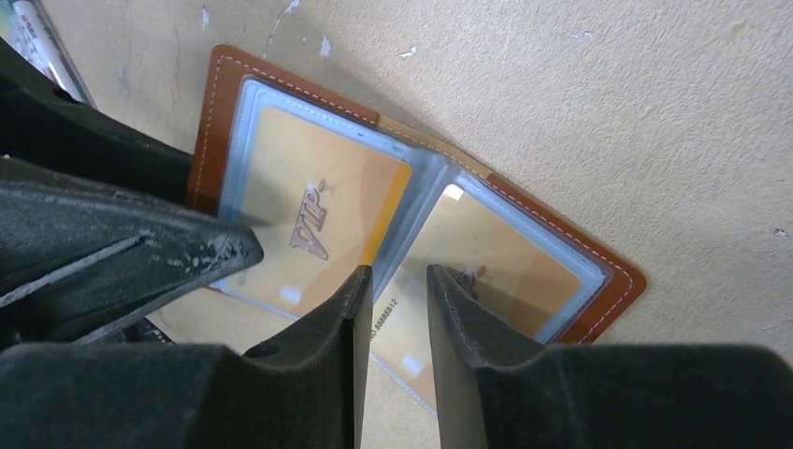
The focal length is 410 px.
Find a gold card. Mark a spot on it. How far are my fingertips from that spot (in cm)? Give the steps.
Where the fingertips would meet: at (399, 272), depth: about 15.0 cm
Gold card: at (325, 184), depth: about 13.8 cm
Forward = object depth - fingertip depth = 13.8 - 15.0 = -1.2 cm
Right of the fingertips: about -2.5 cm
Down from the fingertips: about -3.1 cm
Distance = sqrt(forward^2 + right^2 + down^2) = sqrt((-1.2)^2 + (-2.5)^2 + (-3.1)^2) = 4.2 cm
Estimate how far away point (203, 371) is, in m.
0.033
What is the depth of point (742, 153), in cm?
10.0
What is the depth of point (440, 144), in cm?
14.0
